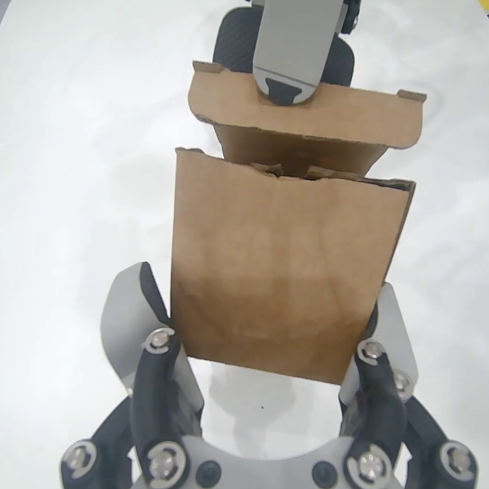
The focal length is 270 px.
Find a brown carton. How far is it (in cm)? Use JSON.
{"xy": [283, 247], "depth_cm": 9.5}
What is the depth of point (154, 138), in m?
0.24
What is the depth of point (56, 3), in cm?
29.9
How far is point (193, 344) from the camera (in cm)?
10.9
